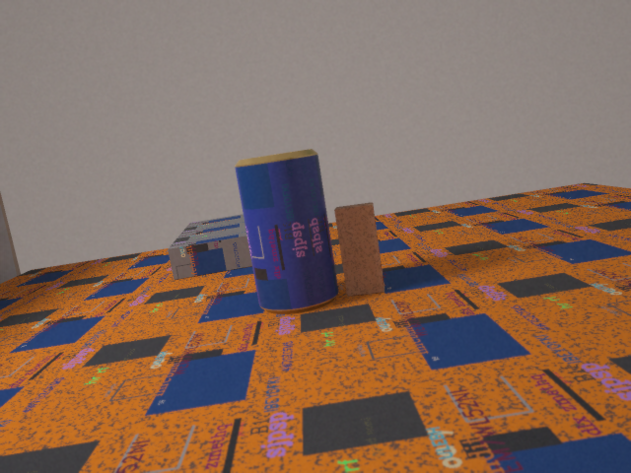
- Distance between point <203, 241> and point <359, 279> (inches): 9
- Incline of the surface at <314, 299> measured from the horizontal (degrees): 90
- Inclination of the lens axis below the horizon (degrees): 9
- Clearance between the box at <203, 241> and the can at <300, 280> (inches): 6
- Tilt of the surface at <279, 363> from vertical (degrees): 90
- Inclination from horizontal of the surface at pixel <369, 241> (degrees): 90
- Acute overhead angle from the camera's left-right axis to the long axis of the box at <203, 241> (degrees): 83
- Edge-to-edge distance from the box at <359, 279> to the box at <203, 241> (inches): 7
